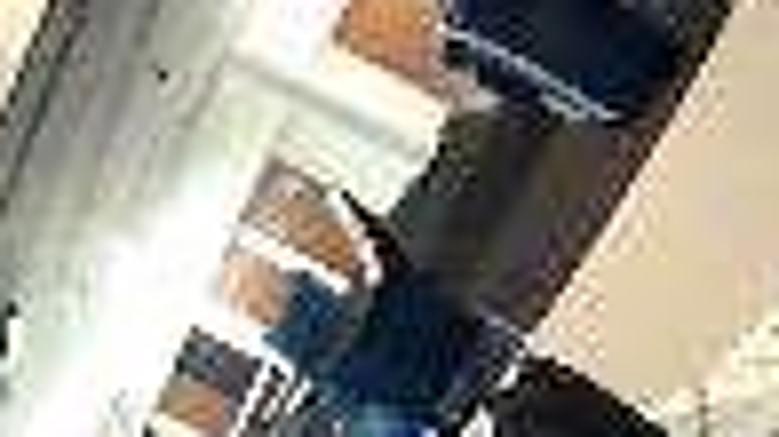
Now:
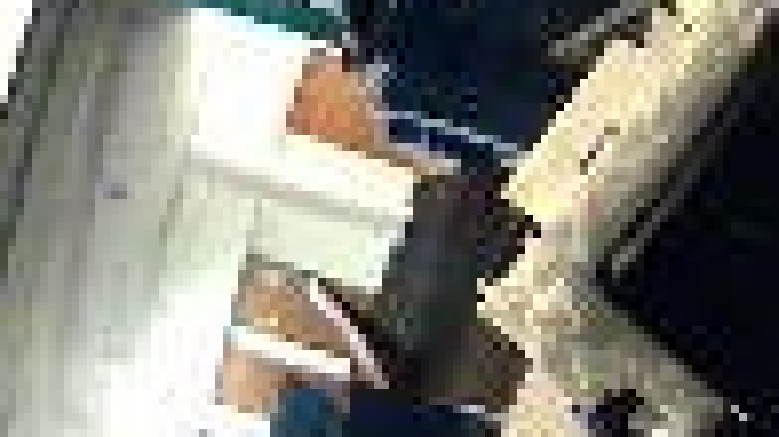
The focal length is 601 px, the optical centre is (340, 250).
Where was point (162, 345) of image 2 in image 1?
[171, 233]
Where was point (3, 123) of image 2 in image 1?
out of view
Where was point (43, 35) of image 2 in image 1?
out of view
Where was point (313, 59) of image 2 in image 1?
out of view
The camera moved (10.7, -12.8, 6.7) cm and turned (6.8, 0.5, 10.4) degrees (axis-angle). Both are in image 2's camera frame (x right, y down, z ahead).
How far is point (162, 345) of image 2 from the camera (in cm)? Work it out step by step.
In image 1: (171, 233)
Lens distortion: small
Corrected for the turn = (171, 233) rotated by (-6.8, -0.5, -10.4) degrees = (170, 336)
Shift in y = 336 − 345 = -9 px, too small to triangulate
Depth ≈ 569.5 cm
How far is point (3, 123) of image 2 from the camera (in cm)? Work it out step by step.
In image 1: out of view, so can't triangulate
Depth ≈ 319.2 cm
